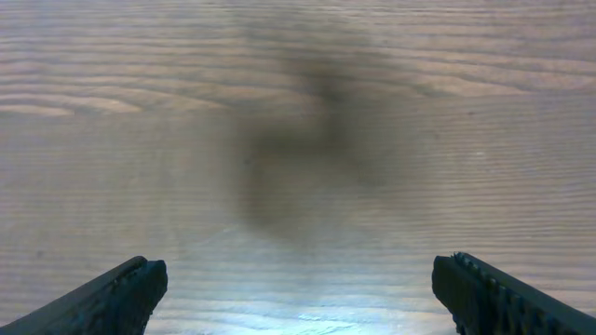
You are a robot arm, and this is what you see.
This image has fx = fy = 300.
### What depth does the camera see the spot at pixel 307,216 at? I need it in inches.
9.5in from the camera.

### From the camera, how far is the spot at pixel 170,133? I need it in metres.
Roughly 0.258m.

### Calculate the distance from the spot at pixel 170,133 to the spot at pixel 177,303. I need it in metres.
Somewhere around 0.137m.

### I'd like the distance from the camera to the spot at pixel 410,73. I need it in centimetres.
The depth is 26.9cm.

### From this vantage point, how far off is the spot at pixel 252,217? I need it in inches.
Roughly 9.5in.

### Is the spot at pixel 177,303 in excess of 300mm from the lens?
No

